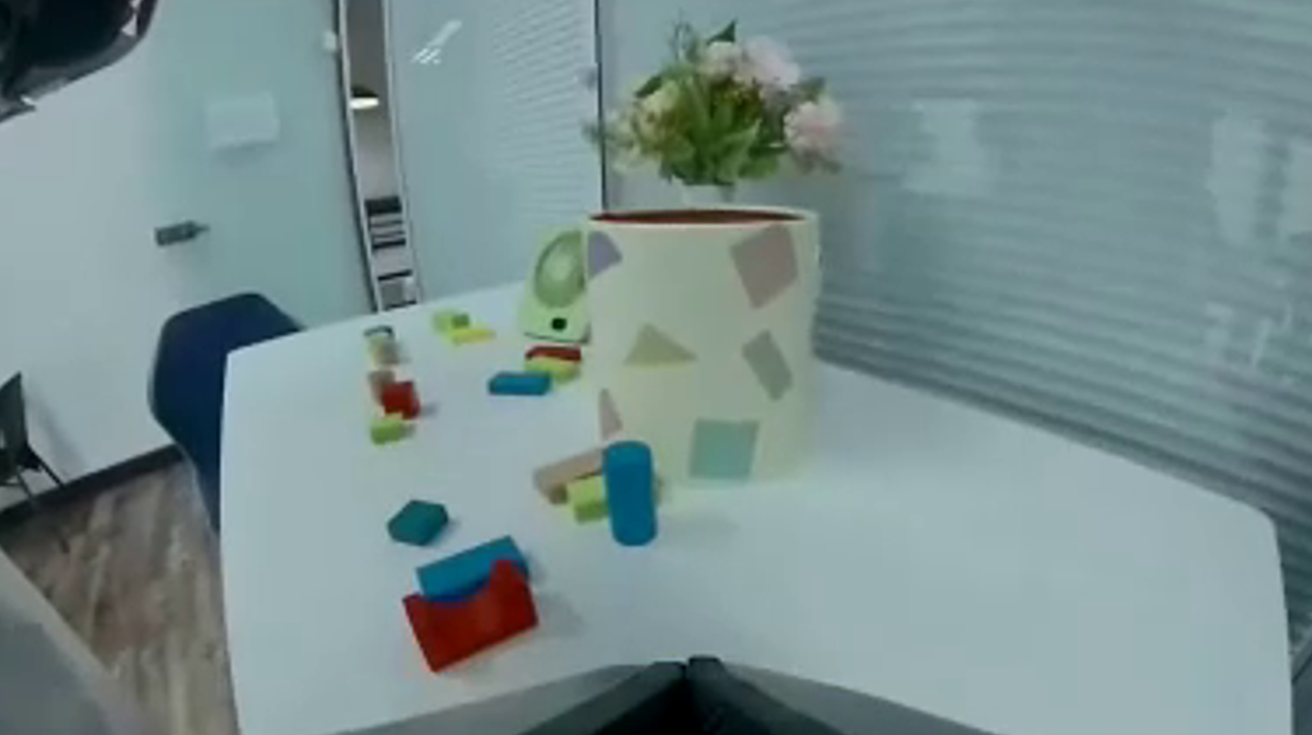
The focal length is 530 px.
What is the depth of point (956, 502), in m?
0.36
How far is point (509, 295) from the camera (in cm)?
96.2
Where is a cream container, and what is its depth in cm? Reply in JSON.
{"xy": [704, 344], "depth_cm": 34.1}
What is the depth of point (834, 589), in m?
0.29
